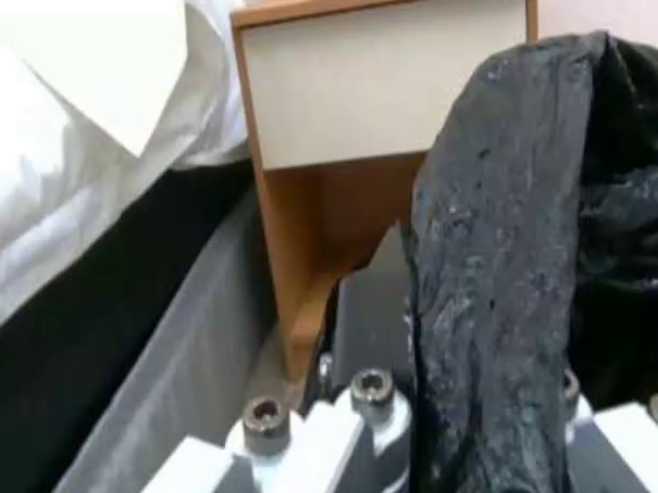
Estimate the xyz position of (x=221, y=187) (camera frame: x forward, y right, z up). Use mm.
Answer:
(932, -180, 76)

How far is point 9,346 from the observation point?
46.5 centimetres

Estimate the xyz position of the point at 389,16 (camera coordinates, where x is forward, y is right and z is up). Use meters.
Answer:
(0.682, 0.080, 0.221)

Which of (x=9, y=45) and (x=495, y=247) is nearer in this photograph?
(x=495, y=247)

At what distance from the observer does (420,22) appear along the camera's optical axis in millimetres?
675

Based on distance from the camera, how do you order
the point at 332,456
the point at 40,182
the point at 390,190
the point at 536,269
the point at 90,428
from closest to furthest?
1. the point at 332,456
2. the point at 536,269
3. the point at 40,182
4. the point at 90,428
5. the point at 390,190

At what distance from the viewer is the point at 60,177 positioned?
1.485 ft

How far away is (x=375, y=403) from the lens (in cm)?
9.4

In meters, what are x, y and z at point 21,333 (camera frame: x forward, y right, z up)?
(0.476, -0.259, -0.056)

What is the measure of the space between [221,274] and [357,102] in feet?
0.92

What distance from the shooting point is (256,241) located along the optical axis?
969 mm

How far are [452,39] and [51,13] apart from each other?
1.456ft

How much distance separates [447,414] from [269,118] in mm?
686

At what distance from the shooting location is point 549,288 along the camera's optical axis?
0.330 ft

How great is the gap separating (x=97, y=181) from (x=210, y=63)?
170 mm

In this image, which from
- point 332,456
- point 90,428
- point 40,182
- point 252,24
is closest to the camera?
point 332,456

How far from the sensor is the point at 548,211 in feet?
0.35

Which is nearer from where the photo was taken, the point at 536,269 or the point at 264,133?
the point at 536,269

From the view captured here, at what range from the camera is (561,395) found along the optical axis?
3.59 inches

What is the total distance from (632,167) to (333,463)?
14.8 cm

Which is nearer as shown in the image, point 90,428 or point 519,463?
point 519,463

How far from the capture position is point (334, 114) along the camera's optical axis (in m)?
0.73

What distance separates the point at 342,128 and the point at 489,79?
2.019 feet
